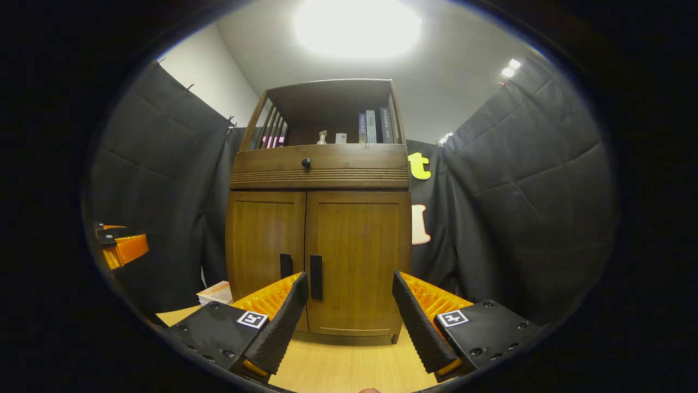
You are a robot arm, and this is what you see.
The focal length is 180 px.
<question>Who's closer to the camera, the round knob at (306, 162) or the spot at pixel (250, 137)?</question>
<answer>The round knob at (306, 162)</answer>
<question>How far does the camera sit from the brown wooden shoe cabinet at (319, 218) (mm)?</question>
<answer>Around 450 millimeters</answer>
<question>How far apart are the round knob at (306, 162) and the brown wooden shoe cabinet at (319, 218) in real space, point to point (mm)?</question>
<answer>Around 179 millimeters</answer>
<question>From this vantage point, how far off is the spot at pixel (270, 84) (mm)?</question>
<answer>Around 1517 millimeters</answer>
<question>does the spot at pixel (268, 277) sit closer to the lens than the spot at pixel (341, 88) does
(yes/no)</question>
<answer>Yes</answer>
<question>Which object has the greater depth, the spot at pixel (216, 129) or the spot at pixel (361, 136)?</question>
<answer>The spot at pixel (216, 129)</answer>
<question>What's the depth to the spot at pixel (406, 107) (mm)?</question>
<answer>Around 1715 millimeters</answer>
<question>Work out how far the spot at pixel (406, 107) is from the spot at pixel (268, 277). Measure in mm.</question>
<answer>Around 2160 millimeters</answer>
